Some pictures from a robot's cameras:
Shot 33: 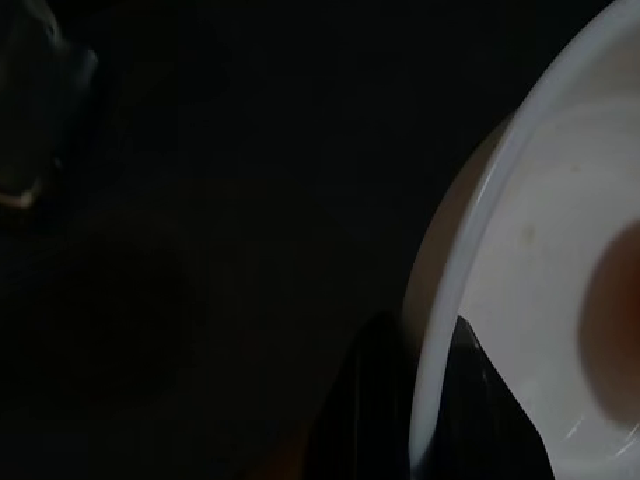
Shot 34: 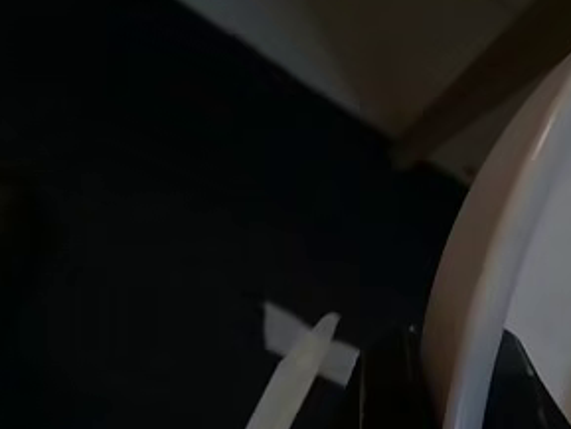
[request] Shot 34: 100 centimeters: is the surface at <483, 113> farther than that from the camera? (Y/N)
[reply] N
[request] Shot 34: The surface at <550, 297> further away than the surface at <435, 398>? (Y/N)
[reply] Y
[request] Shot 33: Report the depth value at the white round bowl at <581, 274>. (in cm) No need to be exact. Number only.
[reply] 13
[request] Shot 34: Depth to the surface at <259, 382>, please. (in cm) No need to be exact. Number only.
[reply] 67
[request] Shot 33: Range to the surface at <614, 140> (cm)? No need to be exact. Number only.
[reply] 13
